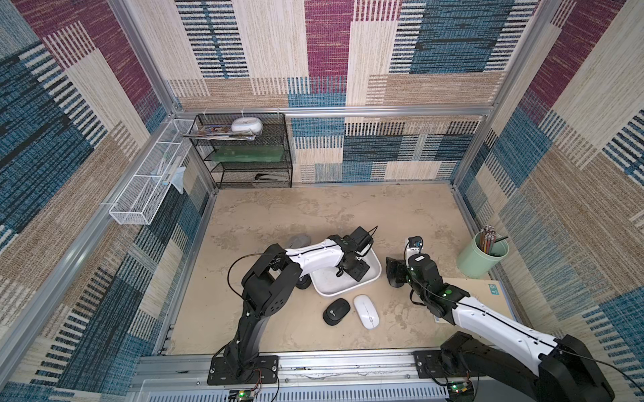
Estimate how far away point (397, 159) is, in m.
1.17
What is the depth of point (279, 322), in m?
0.84
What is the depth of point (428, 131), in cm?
106.3
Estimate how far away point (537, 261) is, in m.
0.80
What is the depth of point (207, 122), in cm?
95.4
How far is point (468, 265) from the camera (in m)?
0.89
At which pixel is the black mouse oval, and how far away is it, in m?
(335, 311), 0.835 m
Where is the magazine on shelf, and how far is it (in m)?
(219, 131), 0.936 m
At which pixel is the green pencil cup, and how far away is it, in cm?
(479, 258), 83.0 cm
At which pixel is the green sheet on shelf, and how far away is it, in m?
(221, 153), 1.013 m
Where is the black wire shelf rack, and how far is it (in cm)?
(245, 148), 109.3 cm
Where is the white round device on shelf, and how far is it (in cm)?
(243, 125), 90.3 cm
